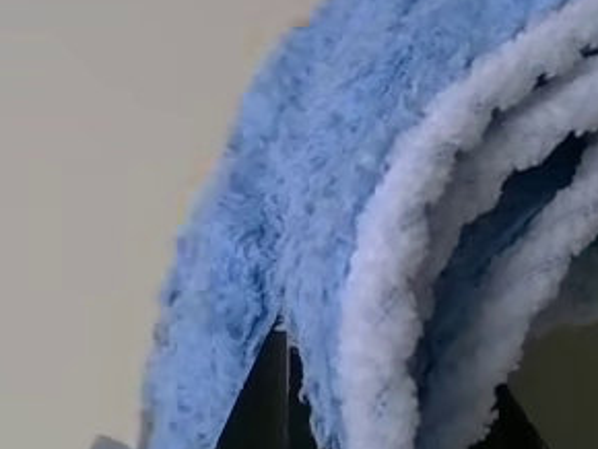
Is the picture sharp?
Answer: No, it is rather soft and blurry, especially along the left edge of the cloth.
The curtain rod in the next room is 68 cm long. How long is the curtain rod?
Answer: The curtain rod is 68 cm long.
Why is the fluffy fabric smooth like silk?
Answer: It isn't smooth; it has a fuzzy texture.
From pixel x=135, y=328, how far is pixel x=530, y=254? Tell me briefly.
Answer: 13.8 cm
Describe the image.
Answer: A close-up of a folded, fluffy blue cloth with thick white edging against a plain beige-grey background, with dark pointed shapes at the bottom.
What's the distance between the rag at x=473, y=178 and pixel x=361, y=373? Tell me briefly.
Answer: 2.2 cm or so.
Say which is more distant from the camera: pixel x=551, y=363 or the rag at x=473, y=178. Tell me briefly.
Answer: Farther: pixel x=551, y=363
